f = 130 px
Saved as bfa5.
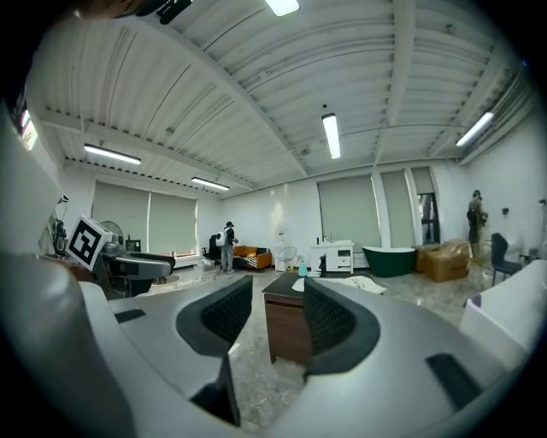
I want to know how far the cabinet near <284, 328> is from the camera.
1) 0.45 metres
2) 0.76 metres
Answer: 2) 0.76 metres
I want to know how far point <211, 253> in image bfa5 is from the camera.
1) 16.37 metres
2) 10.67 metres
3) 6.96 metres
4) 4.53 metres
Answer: 4) 4.53 metres
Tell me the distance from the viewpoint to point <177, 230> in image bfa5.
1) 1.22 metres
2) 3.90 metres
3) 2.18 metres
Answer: 2) 3.90 metres
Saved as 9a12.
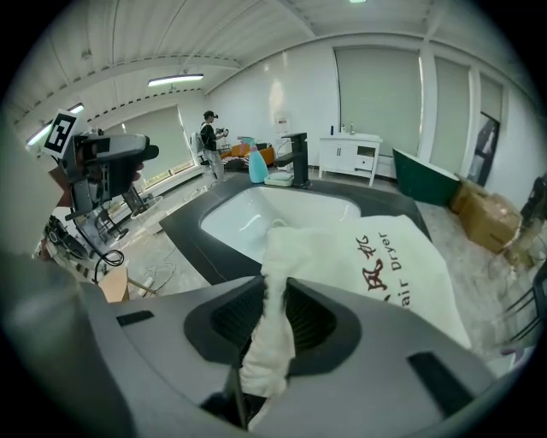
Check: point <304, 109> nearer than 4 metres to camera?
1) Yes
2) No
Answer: 1) Yes
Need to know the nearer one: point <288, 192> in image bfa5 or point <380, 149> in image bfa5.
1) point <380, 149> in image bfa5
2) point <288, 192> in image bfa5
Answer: 1) point <380, 149> in image bfa5
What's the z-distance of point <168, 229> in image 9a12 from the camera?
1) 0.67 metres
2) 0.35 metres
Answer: 2) 0.35 metres
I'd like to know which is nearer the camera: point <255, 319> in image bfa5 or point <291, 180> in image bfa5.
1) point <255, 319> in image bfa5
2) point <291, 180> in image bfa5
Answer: 1) point <255, 319> in image bfa5
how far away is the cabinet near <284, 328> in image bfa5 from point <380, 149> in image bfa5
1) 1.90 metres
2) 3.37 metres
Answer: 2) 3.37 metres
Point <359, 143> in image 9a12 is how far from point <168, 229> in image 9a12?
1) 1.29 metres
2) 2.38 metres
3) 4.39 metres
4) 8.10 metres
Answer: 2) 2.38 metres
